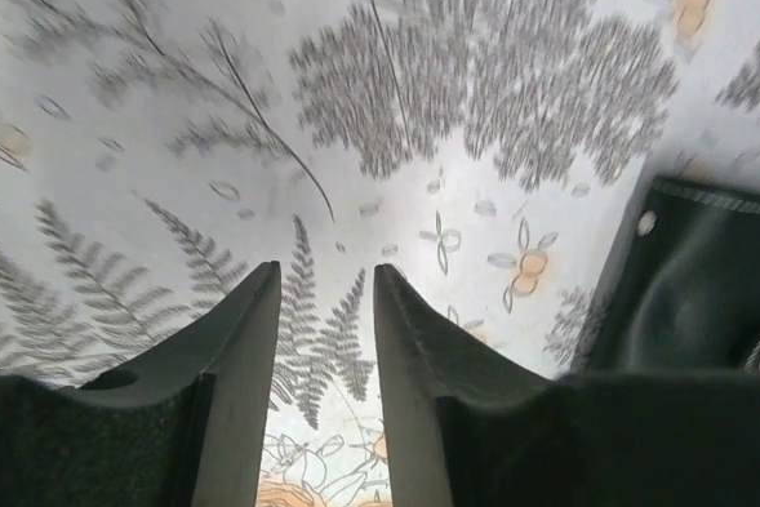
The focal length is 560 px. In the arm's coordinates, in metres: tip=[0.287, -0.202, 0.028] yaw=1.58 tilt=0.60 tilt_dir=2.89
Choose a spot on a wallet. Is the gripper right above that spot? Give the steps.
Wallet: pixel (741, 257)
Where the gripper would land: (315, 243)
Error right in the picture ≈ 0.137 m
Error up in the picture ≈ -0.006 m
Picture right, in the arm's axes = (cos(yaw), sin(yaw)) = (cos(1.58), sin(1.58)) = (-0.009, 1.000)
Picture up, in the arm's axes = (-sin(yaw), cos(yaw)) = (-1.000, -0.009)
Move = error right × picture right + error up × picture up = 0.137 × (-0.009, 1.000) + (-0.006) × (-1.000, -0.009) = (0.005, 0.137) m
Goal = tip + move = (0.287, -0.202) + (0.005, 0.137) = (0.292, -0.065) m
Length of the move = √(0.005² + 0.137²) = 0.137 m
Lined up (within 0.02 m)? 0.137 ≥ 0.02, so no
